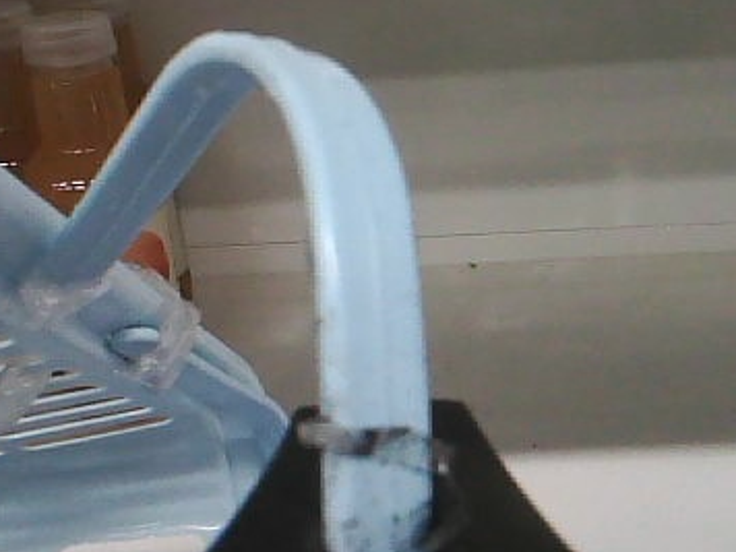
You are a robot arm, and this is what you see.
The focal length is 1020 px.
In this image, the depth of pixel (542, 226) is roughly 64 cm.
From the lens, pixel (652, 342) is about 52 cm away.
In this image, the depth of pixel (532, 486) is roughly 43 cm.
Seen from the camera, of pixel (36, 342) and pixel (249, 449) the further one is pixel (249, 449).
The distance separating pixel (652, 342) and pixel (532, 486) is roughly 13 cm.
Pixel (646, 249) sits 60 cm from the camera.
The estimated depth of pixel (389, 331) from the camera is 10 cm.
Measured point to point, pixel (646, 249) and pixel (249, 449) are 36 cm apart.
